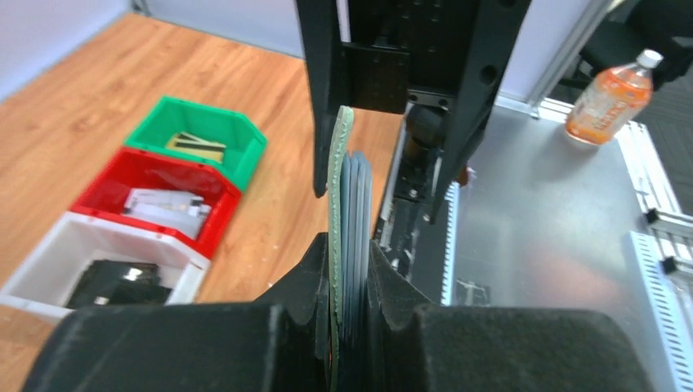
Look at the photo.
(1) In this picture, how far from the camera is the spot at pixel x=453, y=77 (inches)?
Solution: The depth of the spot at pixel x=453, y=77 is 8.4 in.
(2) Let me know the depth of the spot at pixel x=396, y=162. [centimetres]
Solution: The z-distance from the camera to the spot at pixel x=396, y=162 is 67.3 cm.
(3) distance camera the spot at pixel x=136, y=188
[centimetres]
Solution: In this image, the depth of the spot at pixel x=136, y=188 is roughly 54.9 cm.
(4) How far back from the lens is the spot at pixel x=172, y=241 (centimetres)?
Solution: The spot at pixel x=172, y=241 appears at a camera distance of 43.9 cm.
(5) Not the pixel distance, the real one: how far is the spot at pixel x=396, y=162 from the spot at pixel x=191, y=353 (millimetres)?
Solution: A string stretched from the spot at pixel x=396, y=162 to the spot at pixel x=191, y=353 would measure 655 mm.
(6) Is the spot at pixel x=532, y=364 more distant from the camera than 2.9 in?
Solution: No.
